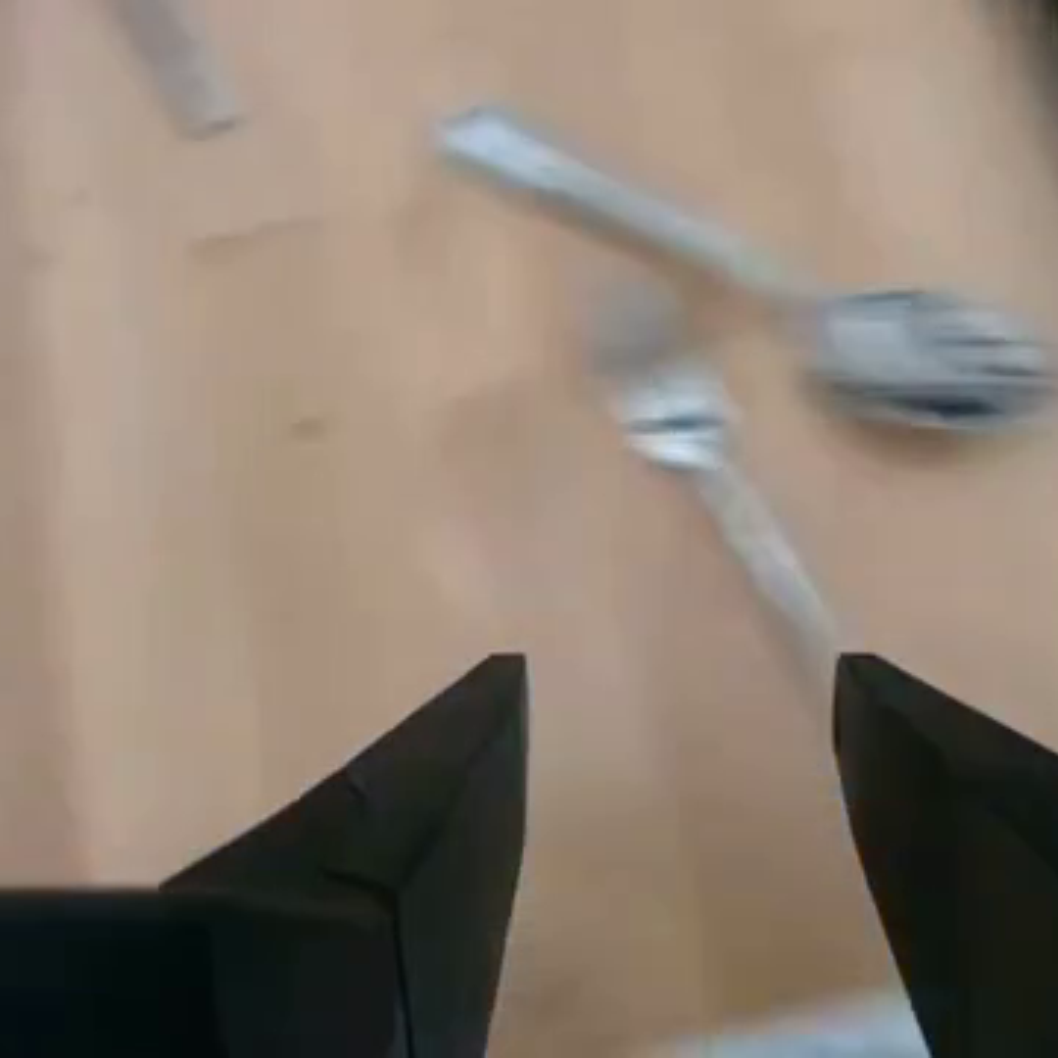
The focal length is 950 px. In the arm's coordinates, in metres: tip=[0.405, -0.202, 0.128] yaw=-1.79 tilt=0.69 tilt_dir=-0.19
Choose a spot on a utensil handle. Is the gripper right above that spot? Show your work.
Utensil handle: pixel (486, 142)
Going straight down, the gripper lands at: (641, 780)
Offset right in the picture: about -0.044 m
Offset up in the picture: about 0.184 m
Picture right, in the arm's axes = (cos(yaw), sin(yaw)) = (cos(-1.79), sin(-1.79)) = (-0.217, -0.976)
Picture up, in the arm's axes = (-sin(yaw), cos(yaw)) = (0.976, -0.217)
Move = offset right * picture right + offset up * picture up = -0.044 * (-0.217, -0.976) + 0.184 * (0.976, -0.217) = (0.189, 0.003) m
New position = tip + move = (0.405, -0.202) + (0.189, 0.003) = (0.594, -0.199) m
Distance to move = sqrt(0.189^2 + 0.003^2) = 0.189 m
Lined up (within 0.02 m)? 0.189 >= 0.02, so no
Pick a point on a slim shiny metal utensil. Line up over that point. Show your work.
Slim shiny metal utensil: pixel (924, 362)
Going straight down, the gripper lands at: (641, 780)
Offset right in the picture: about 0.073 m
Offset up in the picture: about 0.102 m
Picture right, in the arm's axes = (cos(yaw), sin(yaw)) = (cos(-1.79), sin(-1.79)) = (-0.217, -0.976)
Picture up, in the arm's axes = (-sin(yaw), cos(yaw)) = (0.976, -0.217)
Move = offset right * picture right + offset up * picture up = 0.073 * (-0.217, -0.976) + 0.102 * (0.976, -0.217) = (0.084, -0.093) m
New position = tip + move = (0.405, -0.202) + (0.084, -0.093) = (0.489, -0.295) m
Distance to move = sqrt(0.084^2 + (-0.093)^2) = 0.125 m
Lined up already (within 0.02 m)? 0.125 >= 0.02, so no
